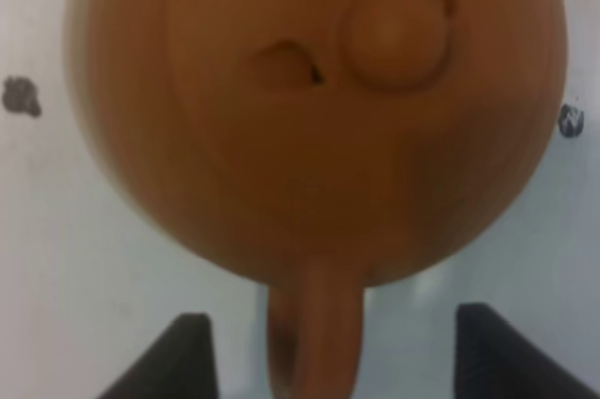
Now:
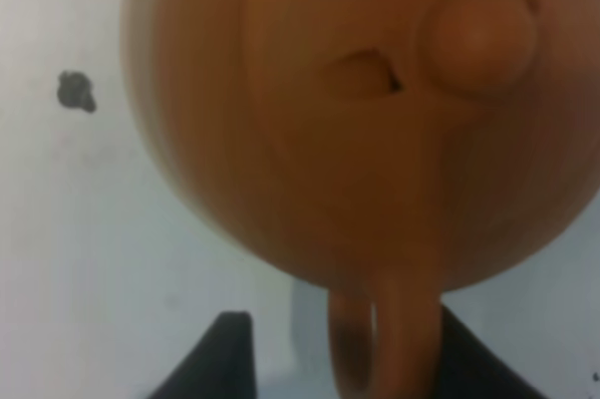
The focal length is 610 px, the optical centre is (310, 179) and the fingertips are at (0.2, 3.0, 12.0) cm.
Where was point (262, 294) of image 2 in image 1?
[220, 295]
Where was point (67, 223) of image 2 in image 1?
[14, 228]
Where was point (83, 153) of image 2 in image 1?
[29, 158]
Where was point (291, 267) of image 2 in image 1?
[229, 264]
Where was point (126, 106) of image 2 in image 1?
[72, 111]
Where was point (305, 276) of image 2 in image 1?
[245, 273]
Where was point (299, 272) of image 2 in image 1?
[239, 269]
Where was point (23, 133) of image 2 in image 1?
out of view
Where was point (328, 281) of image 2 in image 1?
[265, 277]
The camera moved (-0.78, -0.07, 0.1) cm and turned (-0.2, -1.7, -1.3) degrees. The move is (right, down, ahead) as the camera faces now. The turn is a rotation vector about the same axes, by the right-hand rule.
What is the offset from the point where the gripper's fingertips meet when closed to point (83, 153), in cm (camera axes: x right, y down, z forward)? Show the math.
In image 1: (29, 158)
Lens distortion: small
Corrected for the turn = (29, 158) rotated by (0.2, 1.7, 1.3) degrees = (51, 150)
Disparity in x = 51 - 83 = -32 px
Pixels from centre = 51 - 310 = -259 px
Depth = (focal length · move right - pixels from centre · move ahead) / disparity = (610 · (-0.78) - (-259) · 0.1) / (-32) = (-475.8 - (-25.9)) / (-32) = -449.9 / (-32) = 14.1 cm
Right of the camera = (x - centre x) · depth / focal length = (83 - 310) · 14.1 / 610 = -5.2 cm
Down from the camera = (y - centre y) · depth / focal length = (153 - 179) · 14.1 / 610 = -0.6 cm
From the fingertips = (right, down, depth) - fingertips = (-5.2, -0.6, 14.1) - (0.2, 3.0, 12.0) = (-5.4, -3.6, 2.1) cm
Would the fingertips close on that exact spot? no
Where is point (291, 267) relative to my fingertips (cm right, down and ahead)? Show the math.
In image 1: (229, 264)
Lens distortion: small
Corrected for the turn = (229, 264) rotated by (0.2, 1.7, 1.3) degrees = (246, 260)
Disparity in x = 246 - 291 = -45 px
Pixels from centre = 246 - 310 = -64 px
Depth = (focal length · move right - pixels from centre · move ahead) / disparity = (610 · (-0.78) - (-64) · 0.1) / (-45) = (-475.8 - (-6.4)) / (-45) = -469.4 / (-45) = 10.4 cm
Right of the camera = (x - centre x) · depth / focal length = (291 - 310) · 10.4 / 610 = -0.3 cm
Down from the camera = (y - centre y) · depth / focal length = (267 - 179) · 10.4 / 610 = 1.5 cm
From the fingertips = (right, down, depth) - fingertips = (-0.3, 1.5, 10.4) - (0.2, 3.0, 12.0) = (-0.5, -1.5, -1.6) cm
Would the fingertips close on that exact spot? no
